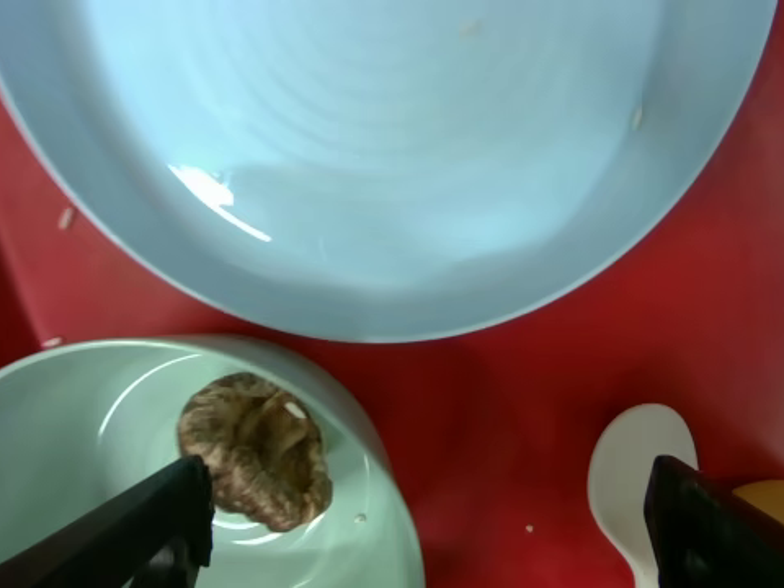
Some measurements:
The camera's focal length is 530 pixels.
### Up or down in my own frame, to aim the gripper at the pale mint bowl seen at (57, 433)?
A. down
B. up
A

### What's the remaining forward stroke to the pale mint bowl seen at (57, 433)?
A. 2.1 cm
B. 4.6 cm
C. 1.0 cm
B

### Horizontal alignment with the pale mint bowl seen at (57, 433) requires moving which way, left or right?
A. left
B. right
A

